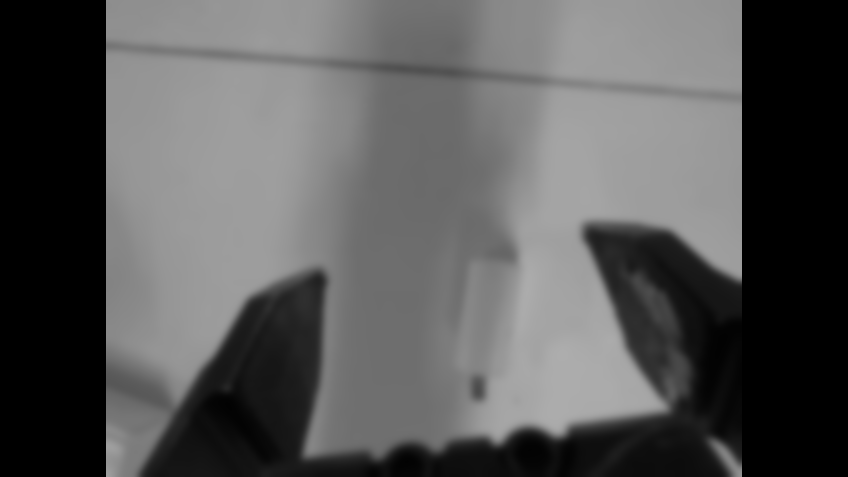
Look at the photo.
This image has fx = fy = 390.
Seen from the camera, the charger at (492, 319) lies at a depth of 185 mm.
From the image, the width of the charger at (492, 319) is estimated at 25 mm.
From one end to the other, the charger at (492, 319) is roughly 66 mm.
